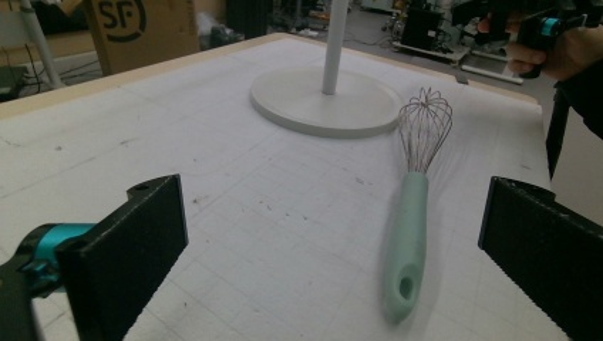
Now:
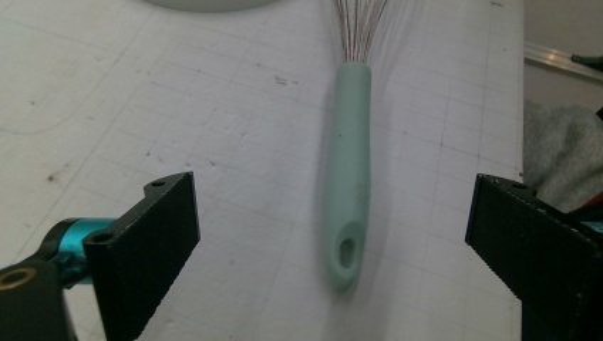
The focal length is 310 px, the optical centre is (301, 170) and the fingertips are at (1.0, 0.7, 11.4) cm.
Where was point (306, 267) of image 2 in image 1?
[369, 301]
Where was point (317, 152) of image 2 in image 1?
[383, 228]
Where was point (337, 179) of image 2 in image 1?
[401, 236]
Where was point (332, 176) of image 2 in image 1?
[397, 235]
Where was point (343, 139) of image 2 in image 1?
[407, 213]
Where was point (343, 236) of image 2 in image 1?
[403, 274]
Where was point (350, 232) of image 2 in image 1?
[409, 272]
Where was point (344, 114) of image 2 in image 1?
[408, 200]
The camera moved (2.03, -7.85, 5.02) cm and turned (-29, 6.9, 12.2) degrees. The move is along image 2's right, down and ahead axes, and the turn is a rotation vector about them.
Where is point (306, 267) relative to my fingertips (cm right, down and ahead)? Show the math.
In image 1: (369, 301)
Lens distortion: small
Corrected for the turn = (369, 301) rotated by (29, -6.9, -12.2) degrees = (335, 125)
Shift in y = 125 - 267 = -142 px
Pixels from centre = 125 - 170 = -45 px
Depth = (focal length * move down - pixels from centre * move ahead) / shift = (310 * (-7.85) - (-45) * 5.02) / (-142) = (-2433.5 - (-225.9)) / (-142) = -2207.6 / (-142) = 15.5 cm
Right of the camera = (x - centre x) * depth / focal length = (306 - 301) * 15.5 / 310 = 0.2 cm
Down from the camera = (y - centre y) * depth / focal length = (267 - 170) * 15.5 / 310 = 4.8 cm
From the fingertips = (right, down, depth) - fingertips = (0.2, 4.8, 15.5) - (1.0, 0.7, 11.4) = (-0.8, 4.1, 4.1) cm
Would closing now pinch that exact spot? no
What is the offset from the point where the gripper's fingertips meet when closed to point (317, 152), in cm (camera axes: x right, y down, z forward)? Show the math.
In image 1: (383, 228)
Lens distortion: small
Corrected for the turn = (383, 228) rotated by (29, -6.9, -12.2) degrees = (340, 53)
Shift in y = 53 - 152 = -99 px
Pixels from centre = 53 - 170 = -117 px
Depth = (focal length * move down - pixels from centre * move ahead) / shift = (310 * (-7.85) - (-117) * 5.02) / (-99) = (-2433.5 - (-587.34)) / (-99) = -1846.16 / (-99) = 18.6 cm
Right of the camera = (x - centre x) * depth / focal length = (317 - 301) * 18.6 / 310 = 1.0 cm
Down from the camera = (y - centre y) * depth / focal length = (152 - 170) * 18.6 / 310 = -1.1 cm
From the fingertips = (right, down, depth) - fingertips = (1.0, -1.1, 18.6) - (1.0, 0.7, 11.4) = (0.0, -1.8, 7.2) cm
Would closing now pinch that exact spot? no
